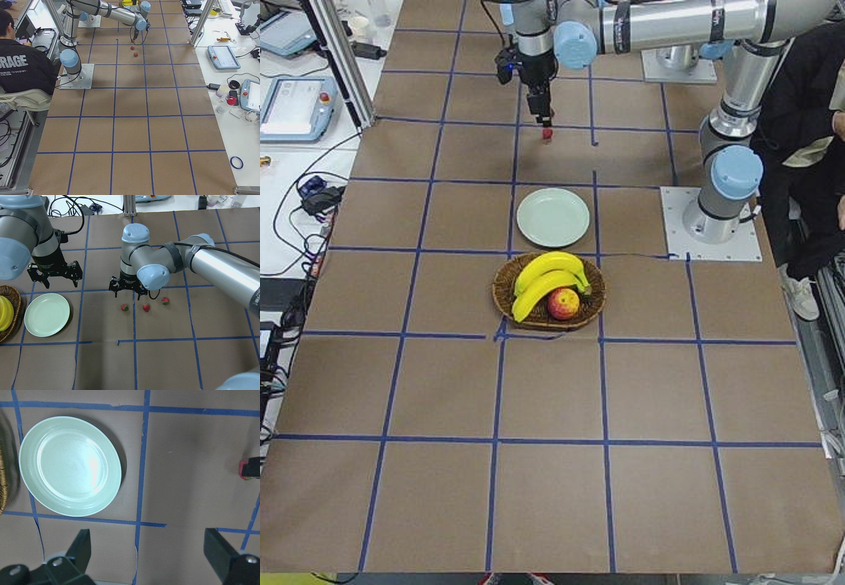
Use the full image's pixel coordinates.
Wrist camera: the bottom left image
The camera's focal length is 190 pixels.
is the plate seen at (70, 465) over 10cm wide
yes
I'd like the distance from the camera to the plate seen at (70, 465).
37.8cm
